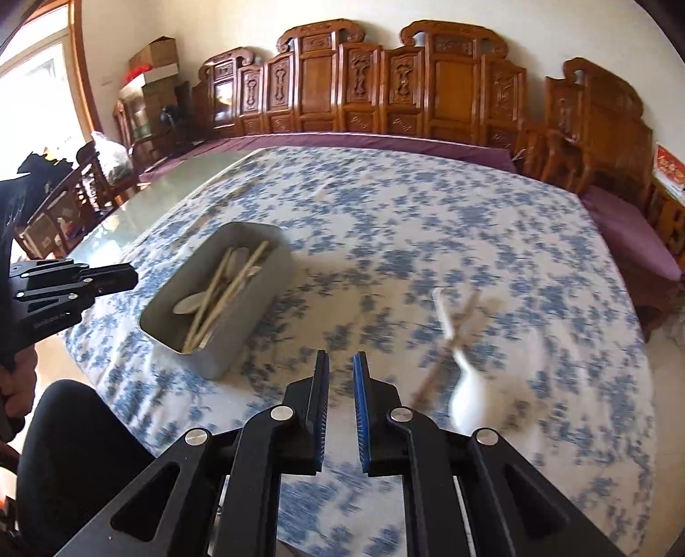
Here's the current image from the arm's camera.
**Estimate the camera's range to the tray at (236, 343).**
roughly 27.7 centimetres

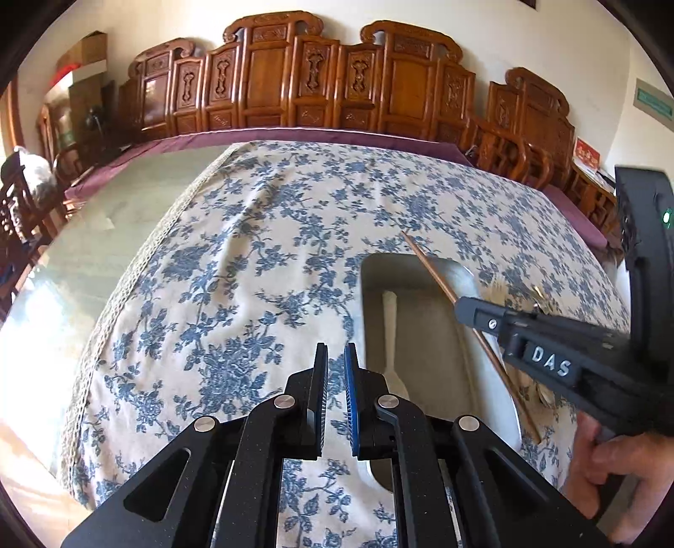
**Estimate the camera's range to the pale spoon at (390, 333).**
roughly 24.7 centimetres

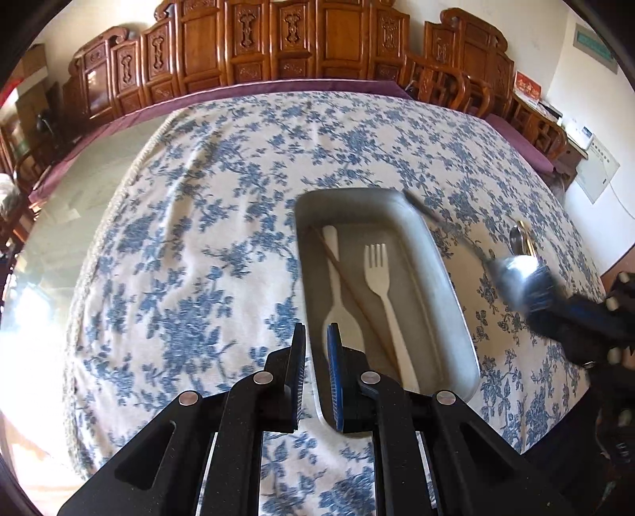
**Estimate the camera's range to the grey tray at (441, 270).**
roughly 19.3 centimetres

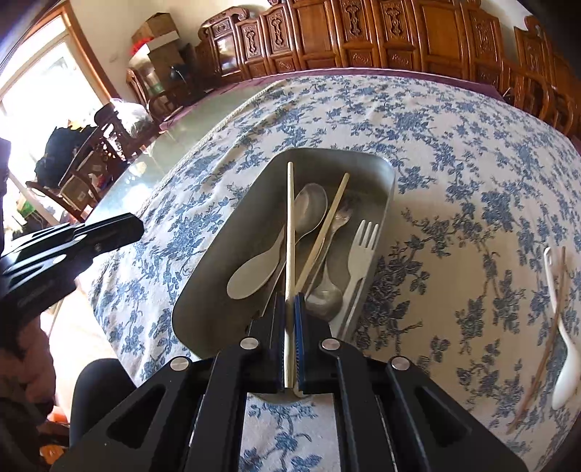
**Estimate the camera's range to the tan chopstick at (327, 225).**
roughly 19.2 centimetres

